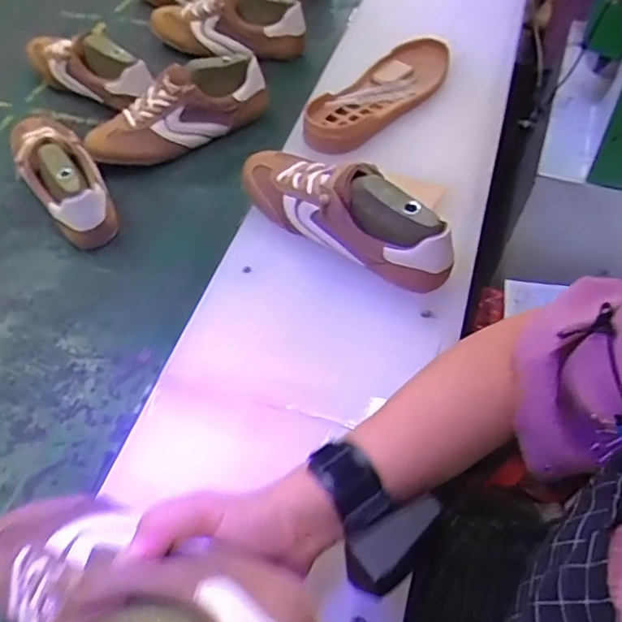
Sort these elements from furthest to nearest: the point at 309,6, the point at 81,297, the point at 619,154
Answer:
the point at 309,6 > the point at 619,154 > the point at 81,297

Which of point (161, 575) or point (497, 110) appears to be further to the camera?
point (497, 110)

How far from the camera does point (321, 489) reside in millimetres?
375

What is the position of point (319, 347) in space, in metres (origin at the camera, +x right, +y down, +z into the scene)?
(0.008, 0.033, 0.542)

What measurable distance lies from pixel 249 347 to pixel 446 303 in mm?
188

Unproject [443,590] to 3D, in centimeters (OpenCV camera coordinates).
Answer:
(12.1, 25.6, 54.9)

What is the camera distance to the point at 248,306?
0.58 m

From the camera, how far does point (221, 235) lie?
2.381 feet

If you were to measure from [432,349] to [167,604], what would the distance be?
317 mm

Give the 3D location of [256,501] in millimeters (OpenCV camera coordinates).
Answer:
(-34, 117, 367)

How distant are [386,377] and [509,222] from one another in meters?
0.92

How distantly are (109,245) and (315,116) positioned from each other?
0.29m

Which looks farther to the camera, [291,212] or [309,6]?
[309,6]

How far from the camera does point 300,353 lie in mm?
538

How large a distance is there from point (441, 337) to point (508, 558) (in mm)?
242

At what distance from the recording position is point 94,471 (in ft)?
1.72

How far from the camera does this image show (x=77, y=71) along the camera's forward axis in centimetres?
87.3

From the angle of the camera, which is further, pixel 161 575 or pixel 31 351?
pixel 31 351

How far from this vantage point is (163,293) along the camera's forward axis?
67.8 centimetres

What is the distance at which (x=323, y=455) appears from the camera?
0.39 meters

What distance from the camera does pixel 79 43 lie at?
850mm

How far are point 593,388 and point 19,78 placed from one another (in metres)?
1.31

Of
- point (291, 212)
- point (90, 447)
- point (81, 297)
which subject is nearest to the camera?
point (90, 447)
